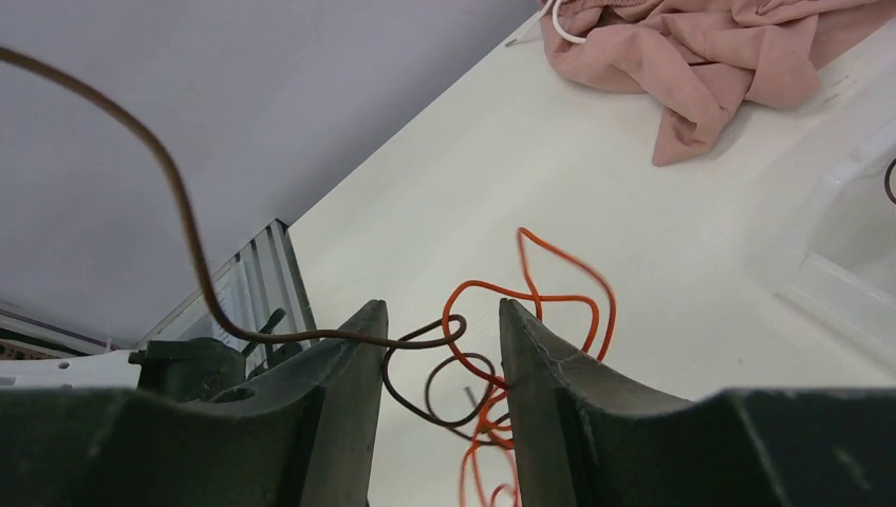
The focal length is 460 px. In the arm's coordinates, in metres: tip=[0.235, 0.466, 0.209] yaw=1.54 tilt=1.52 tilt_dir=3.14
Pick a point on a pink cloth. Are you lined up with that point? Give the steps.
Pink cloth: at (710, 53)
Where the gripper would land if lowered vertically: (594, 438)
Offset right in the image ≈ 0.148 m
Offset up in the image ≈ 0.253 m
Image right, in the arm's axes = (cos(yaw), sin(yaw)) = (cos(1.54), sin(1.54)) = (0.031, 1.000)
Image up, in the arm's axes = (-sin(yaw), cos(yaw)) = (-1.000, 0.031)
Move = offset right · image right + offset up · image up = 0.148 · (0.031, 1.000) + 0.253 · (-1.000, 0.031) = (-0.248, 0.156) m
Goal = tip + move = (0.235, 0.466) + (-0.248, 0.156) = (-0.013, 0.622) m
Length of the move = √((-0.248)² + 0.156²) = 0.293 m
Lined up (within 0.02 m)? 0.293 ≥ 0.02, so no
